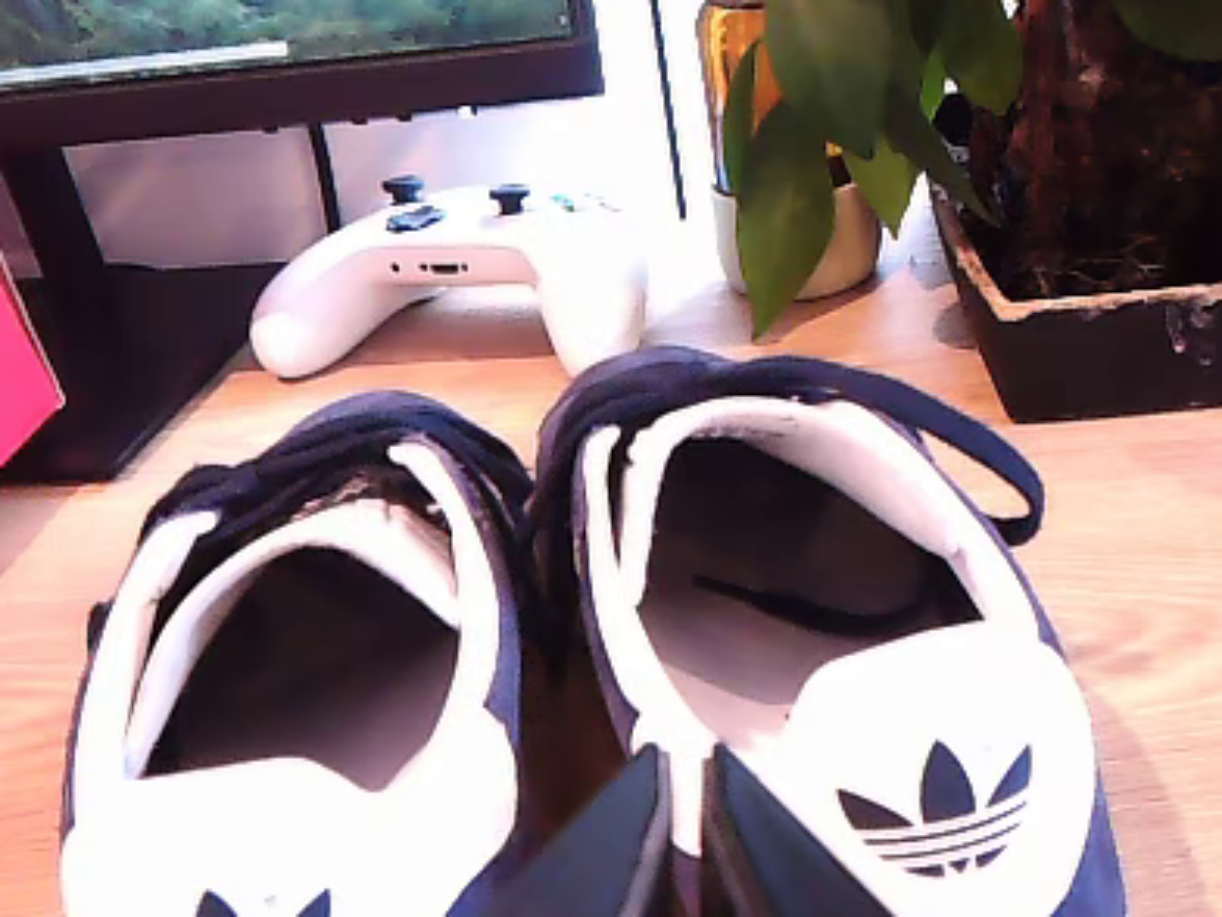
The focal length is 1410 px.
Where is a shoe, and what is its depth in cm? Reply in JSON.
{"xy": [291, 800], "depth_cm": 20.4}
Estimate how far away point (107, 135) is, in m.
0.469
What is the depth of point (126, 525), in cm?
46.9
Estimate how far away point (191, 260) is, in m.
0.666
